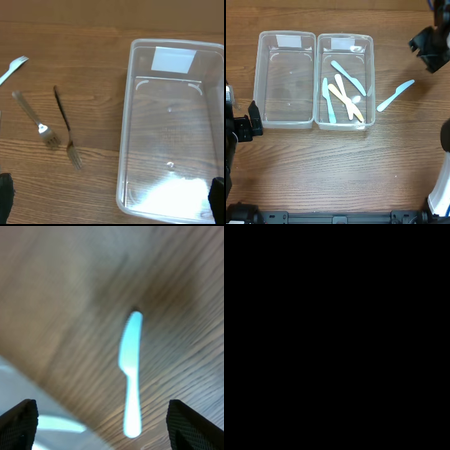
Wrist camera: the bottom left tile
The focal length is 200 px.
Compared with the jaws, the light blue plastic knife at x=131, y=372 is off to the right.
In the pointing direction, the distance still to close between the jaws and the light blue plastic knife at x=131, y=372 is 0.140 metres.
